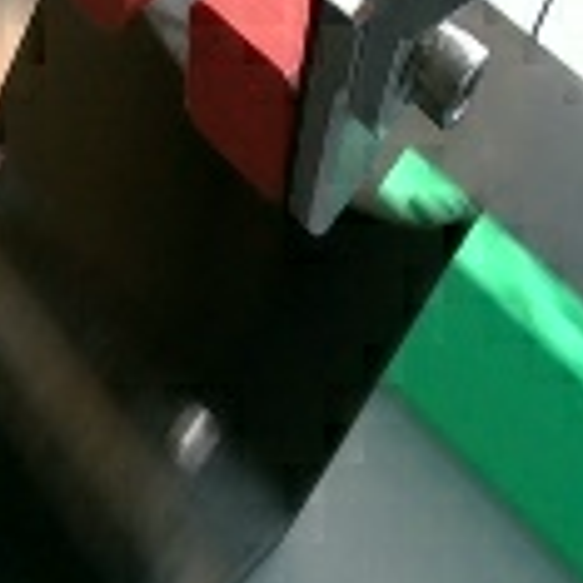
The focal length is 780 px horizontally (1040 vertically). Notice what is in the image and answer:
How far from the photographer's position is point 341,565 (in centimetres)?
20.7

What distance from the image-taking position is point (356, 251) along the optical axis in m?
0.179

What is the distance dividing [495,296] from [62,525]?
0.236m

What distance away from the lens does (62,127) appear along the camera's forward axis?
0.204 m

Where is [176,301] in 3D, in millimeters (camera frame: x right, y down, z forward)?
(-29, 2, 195)

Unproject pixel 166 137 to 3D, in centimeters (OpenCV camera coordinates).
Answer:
(-3.1, -2.9, 19.3)

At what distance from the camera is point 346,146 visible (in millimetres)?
126

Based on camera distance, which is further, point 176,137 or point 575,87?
point 575,87

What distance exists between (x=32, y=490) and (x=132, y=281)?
8.9 cm

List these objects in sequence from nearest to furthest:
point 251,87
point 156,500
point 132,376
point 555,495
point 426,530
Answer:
point 251,87 → point 156,500 → point 132,376 → point 426,530 → point 555,495

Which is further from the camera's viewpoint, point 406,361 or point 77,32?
point 406,361

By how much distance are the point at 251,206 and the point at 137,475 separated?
0.056 metres

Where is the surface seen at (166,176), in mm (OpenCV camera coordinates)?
(-31, -22, 194)

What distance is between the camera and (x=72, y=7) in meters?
0.201

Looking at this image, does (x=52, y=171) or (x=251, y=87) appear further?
(x=52, y=171)

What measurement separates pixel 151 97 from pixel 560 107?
1.497 feet

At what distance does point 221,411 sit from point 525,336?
164mm

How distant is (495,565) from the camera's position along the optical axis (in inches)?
10.92

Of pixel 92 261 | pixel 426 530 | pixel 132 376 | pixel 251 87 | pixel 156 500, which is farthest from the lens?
pixel 426 530

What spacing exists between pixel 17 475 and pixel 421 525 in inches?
6.65

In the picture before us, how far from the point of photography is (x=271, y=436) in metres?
0.188

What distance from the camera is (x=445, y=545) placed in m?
0.262

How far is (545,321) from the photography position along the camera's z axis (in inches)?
13.76
